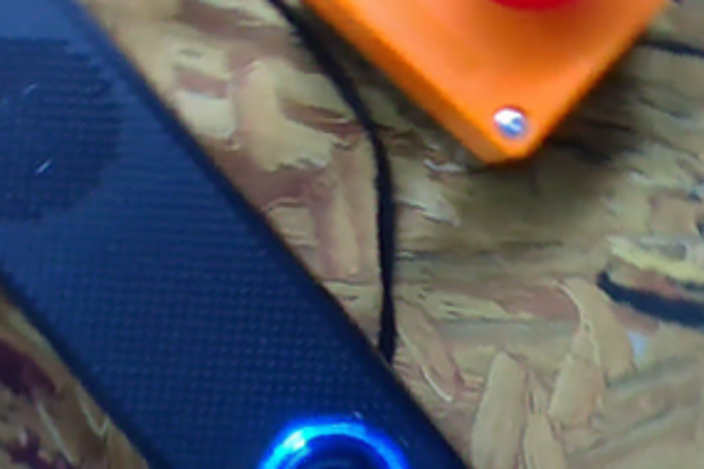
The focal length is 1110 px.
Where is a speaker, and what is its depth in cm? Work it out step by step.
Location: (213, 346)
Edge pixels: (65, 356), (246, 203)
Apparent size = √((246 - 65)² + (356 - 203)²) = 237 px
Physical size ≈ 5.6 cm
Depth = focal length · physical size / apparent size = 1110 · 5.6 / 237 = 26.2 cm
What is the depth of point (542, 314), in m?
0.324
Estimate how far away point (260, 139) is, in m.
0.319
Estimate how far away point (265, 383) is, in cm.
26.6
